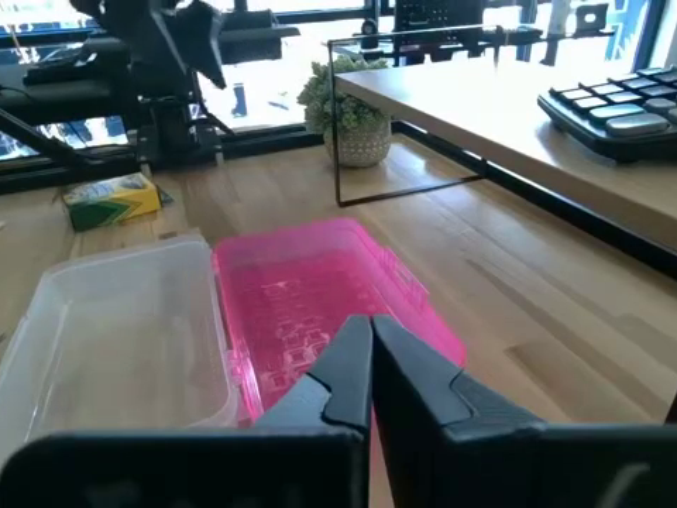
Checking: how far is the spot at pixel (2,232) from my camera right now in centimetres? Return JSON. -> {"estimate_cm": 50.9}
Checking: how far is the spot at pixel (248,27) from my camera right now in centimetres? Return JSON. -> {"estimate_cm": 100.7}
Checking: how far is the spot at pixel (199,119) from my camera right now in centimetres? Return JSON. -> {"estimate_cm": 68.9}
